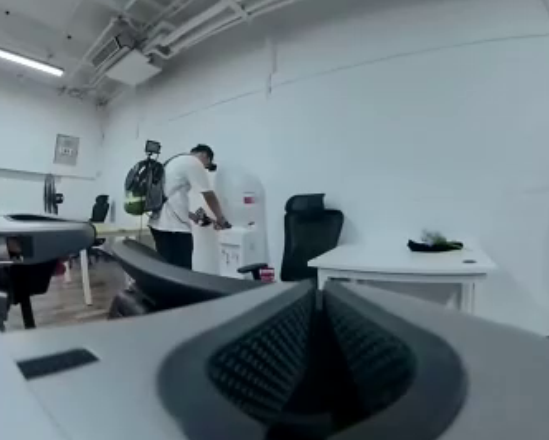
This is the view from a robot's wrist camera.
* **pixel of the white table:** 401,265
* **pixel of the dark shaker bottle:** Dark shaker bottle not found.
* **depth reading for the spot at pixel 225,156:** 2.46 m.
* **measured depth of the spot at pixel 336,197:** 1.82 m.
